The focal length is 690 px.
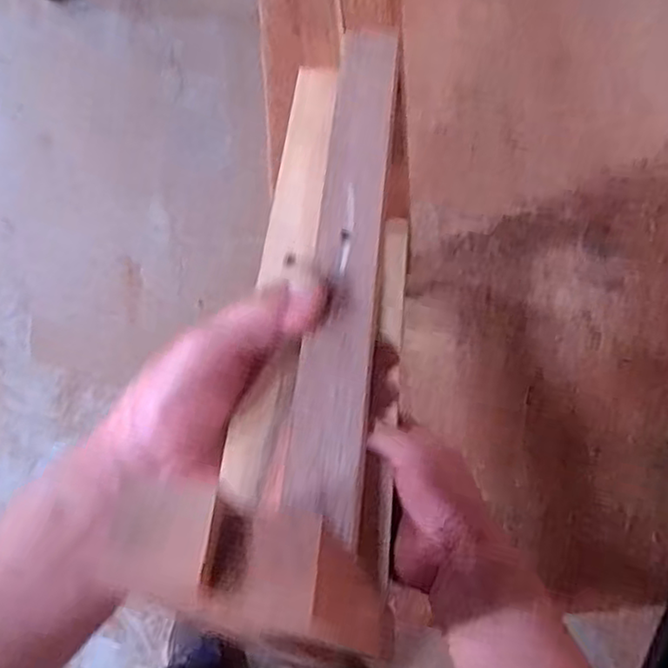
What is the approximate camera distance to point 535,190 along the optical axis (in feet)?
2.227

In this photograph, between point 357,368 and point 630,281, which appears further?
point 630,281

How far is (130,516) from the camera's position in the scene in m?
0.288

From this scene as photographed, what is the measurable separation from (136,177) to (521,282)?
104.6 centimetres

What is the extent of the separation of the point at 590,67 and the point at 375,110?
474 mm

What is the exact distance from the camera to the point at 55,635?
27.4cm

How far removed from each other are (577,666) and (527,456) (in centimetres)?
26.0

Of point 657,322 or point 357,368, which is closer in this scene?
point 357,368

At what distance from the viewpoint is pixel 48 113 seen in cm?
153.8

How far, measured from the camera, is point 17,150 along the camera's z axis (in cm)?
153.4

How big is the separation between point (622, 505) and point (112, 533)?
464 millimetres

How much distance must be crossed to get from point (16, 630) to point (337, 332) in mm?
173

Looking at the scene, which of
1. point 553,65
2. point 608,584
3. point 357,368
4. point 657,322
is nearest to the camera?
point 357,368

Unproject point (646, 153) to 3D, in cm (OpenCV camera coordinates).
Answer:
(31.4, -18.1, 69.0)

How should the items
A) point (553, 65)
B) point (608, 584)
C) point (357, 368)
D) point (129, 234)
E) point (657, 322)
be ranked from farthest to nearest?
point (129, 234) > point (553, 65) > point (657, 322) > point (608, 584) > point (357, 368)

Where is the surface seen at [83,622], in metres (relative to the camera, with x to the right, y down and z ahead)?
(-0.103, 0.118, 0.282)

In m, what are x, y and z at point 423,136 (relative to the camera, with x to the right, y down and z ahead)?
(0.091, -0.202, 0.702)

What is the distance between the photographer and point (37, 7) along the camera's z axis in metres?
1.594

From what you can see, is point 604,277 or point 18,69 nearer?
point 604,277

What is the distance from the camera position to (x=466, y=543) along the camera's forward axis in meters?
0.404

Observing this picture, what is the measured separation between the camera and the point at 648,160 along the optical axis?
0.688 meters

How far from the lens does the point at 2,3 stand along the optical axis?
5.284ft

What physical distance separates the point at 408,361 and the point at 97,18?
4.620 ft
